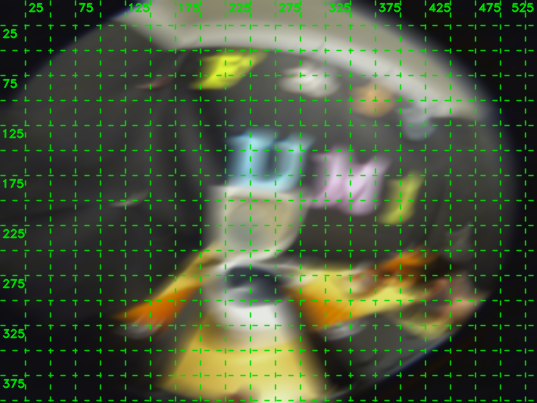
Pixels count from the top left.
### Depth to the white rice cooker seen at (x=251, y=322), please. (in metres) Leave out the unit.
0.267

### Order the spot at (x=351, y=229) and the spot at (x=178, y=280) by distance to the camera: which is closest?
spot at (x=178, y=280)

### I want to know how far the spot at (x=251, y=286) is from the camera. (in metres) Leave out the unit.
0.509

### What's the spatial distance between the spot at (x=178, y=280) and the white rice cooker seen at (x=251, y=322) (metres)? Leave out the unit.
0.388

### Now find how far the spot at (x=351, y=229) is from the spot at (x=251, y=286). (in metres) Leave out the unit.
0.617

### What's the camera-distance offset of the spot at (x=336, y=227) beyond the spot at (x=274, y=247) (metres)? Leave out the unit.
0.327

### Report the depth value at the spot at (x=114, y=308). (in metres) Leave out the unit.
0.524

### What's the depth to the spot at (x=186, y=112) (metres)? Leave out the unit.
0.711

